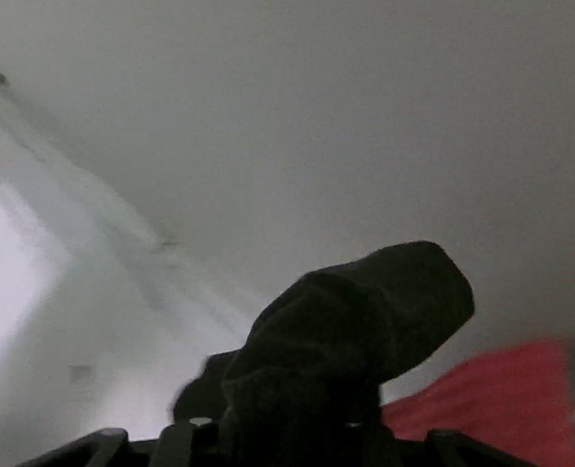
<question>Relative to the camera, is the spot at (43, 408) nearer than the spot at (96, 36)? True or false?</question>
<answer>false</answer>
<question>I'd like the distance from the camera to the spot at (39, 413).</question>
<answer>42.8cm</answer>
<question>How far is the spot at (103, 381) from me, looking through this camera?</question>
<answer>47.1cm</answer>
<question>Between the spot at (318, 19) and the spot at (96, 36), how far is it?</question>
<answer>23.1cm</answer>
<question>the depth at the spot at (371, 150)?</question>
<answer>24.4cm</answer>
